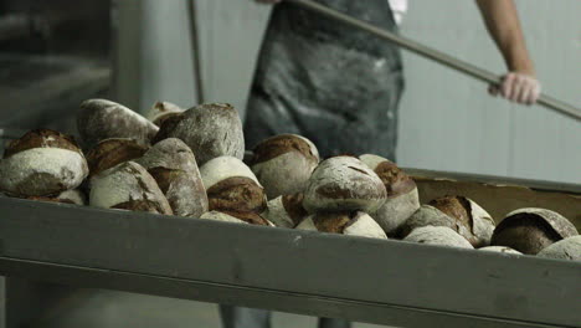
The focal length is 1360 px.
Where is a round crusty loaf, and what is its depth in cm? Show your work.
Location: (454, 219)
Opposite edges: (414, 214), (493, 225)
Size in the image = √((493 - 414)² + (225 - 214)²) = 80 px
Physical size ≈ 18.5 cm
Distance from the camera = focal length × physical size / size in the image = 1360 × 18.5 / 80 = 314.5 cm
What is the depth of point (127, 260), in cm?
280.6
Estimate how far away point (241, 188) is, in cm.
308.3
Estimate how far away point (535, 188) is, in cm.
336.3
